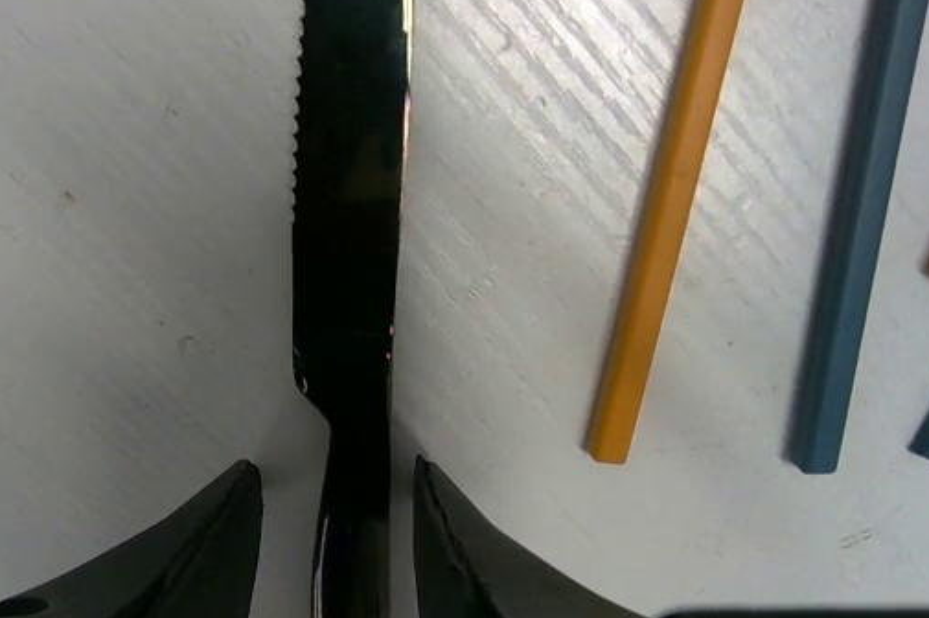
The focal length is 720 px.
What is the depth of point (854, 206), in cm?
12.3
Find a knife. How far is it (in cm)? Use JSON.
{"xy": [355, 26], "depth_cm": 11.6}
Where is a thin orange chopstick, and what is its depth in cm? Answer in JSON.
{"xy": [657, 225], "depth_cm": 12.4}
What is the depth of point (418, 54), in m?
0.118
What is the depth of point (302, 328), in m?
0.135
